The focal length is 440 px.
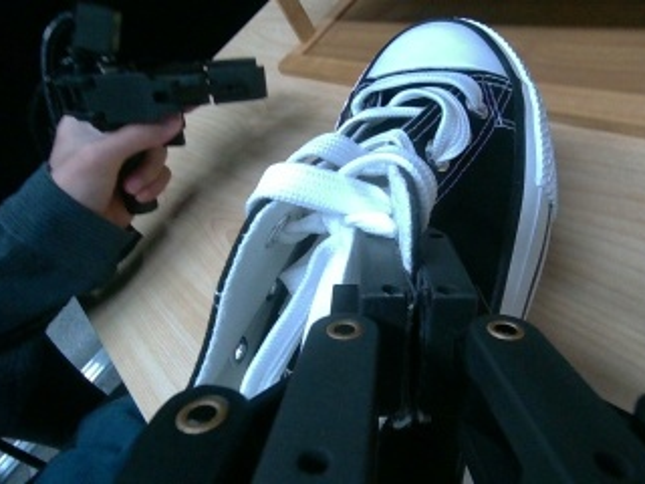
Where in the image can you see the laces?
(363, 190)

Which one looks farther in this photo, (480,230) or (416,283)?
(480,230)

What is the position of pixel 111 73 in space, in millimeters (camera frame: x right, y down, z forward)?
(-134, -108, 290)

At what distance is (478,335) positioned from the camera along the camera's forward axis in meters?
0.07

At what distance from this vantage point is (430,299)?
0.08m

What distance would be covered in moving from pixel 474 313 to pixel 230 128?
1.298ft

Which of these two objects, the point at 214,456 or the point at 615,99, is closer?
the point at 214,456

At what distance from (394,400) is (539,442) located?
0.03 m

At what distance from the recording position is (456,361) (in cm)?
7.8

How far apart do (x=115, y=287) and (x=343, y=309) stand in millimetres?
341

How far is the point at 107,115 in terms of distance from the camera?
0.29 m

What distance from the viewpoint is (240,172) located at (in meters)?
0.38

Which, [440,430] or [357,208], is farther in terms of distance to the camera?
[357,208]

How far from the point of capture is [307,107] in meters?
0.39

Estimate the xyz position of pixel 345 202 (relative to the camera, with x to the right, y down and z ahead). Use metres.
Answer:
(0.006, -0.010, 0.113)

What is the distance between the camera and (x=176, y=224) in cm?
38.3

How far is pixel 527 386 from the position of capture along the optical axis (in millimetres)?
58

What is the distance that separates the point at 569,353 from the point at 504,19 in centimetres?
25.6
